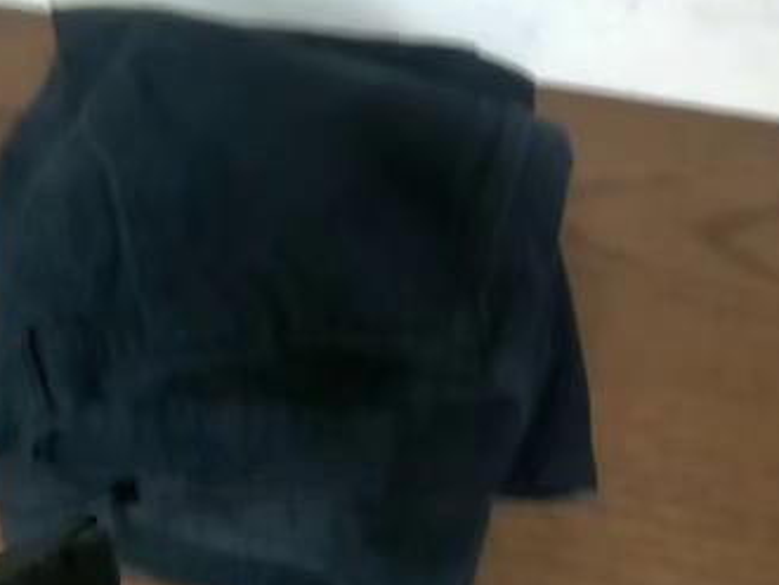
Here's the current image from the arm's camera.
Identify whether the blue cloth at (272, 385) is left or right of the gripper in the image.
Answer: left
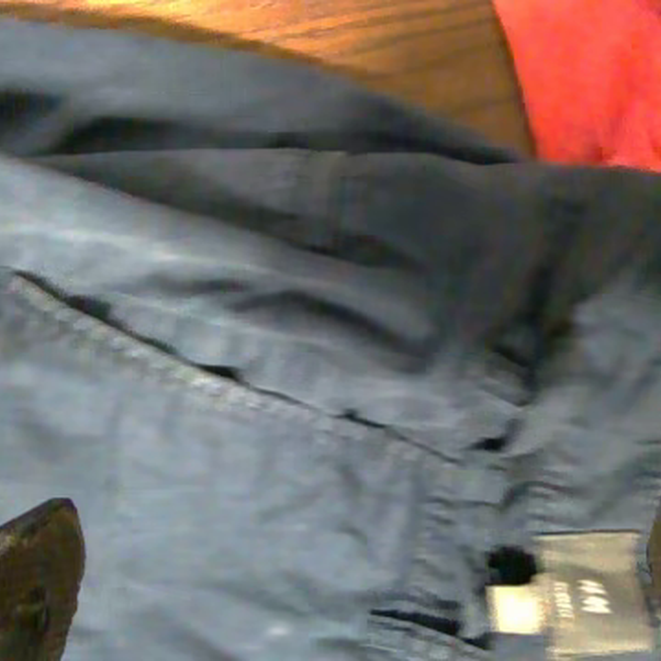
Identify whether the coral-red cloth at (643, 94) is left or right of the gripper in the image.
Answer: right
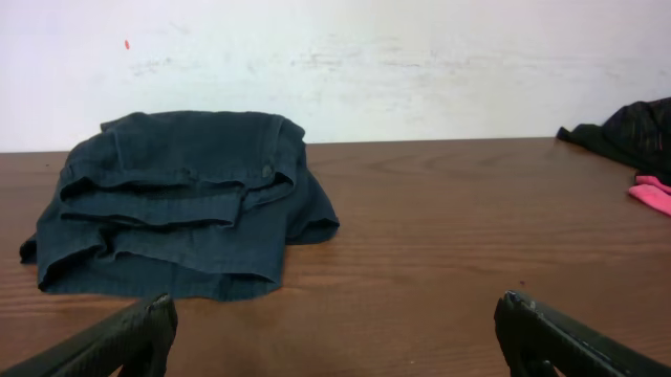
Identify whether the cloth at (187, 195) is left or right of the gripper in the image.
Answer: left
